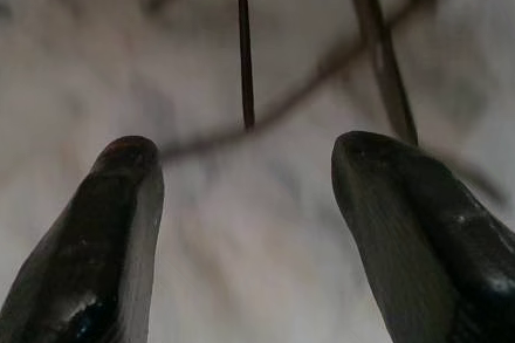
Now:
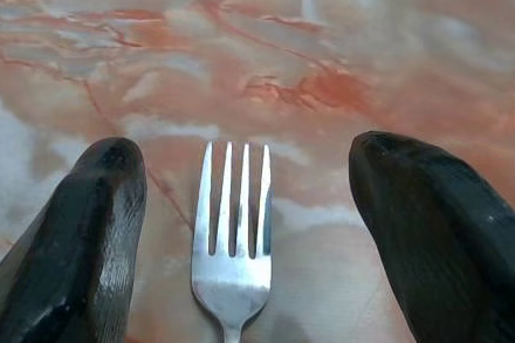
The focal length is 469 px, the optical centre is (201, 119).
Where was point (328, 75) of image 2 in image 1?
out of view
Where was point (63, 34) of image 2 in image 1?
out of view
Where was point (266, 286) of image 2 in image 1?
out of view
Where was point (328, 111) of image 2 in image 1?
out of view
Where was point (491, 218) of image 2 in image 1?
on the gripper
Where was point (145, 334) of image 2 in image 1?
out of view
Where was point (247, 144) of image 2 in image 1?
out of view
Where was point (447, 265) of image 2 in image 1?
on the gripper
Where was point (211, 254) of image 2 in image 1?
out of view
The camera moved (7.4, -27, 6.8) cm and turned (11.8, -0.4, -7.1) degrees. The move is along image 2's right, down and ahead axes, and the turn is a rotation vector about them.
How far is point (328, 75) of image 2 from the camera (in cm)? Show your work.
Same point in image 1: out of view, so can't triangulate
Estimated depth ≈ 21.0 cm
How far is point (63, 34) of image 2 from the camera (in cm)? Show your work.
Same point in image 1: out of view, so can't triangulate
Estimated depth ≈ 22.4 cm
